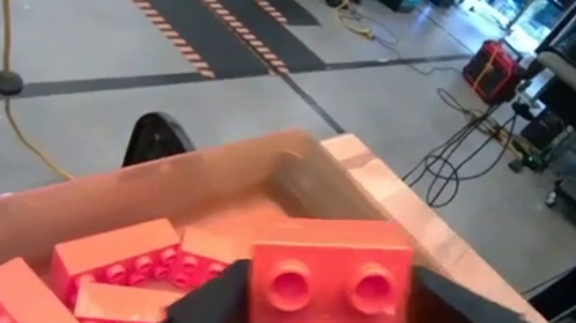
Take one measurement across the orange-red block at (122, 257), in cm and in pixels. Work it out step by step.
Physical size: about 6.6 cm
Edge pixels: (51, 279), (179, 240)
Size in the image = sqrt((179 - 51)^2 + (279 - 240)^2) = 134 px
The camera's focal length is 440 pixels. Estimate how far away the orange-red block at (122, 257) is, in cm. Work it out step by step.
Distance = focal length * physical size / size in the image = 440 * 6.6 / 134 = 21.7 cm
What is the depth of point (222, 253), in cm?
25.7
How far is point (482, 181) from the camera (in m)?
2.65
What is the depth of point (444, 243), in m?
0.44
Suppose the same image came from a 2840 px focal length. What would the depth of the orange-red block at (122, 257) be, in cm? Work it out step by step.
Distance = focal length * physical size / size in the image = 2840 * 6.6 / 134 = 139.9 cm
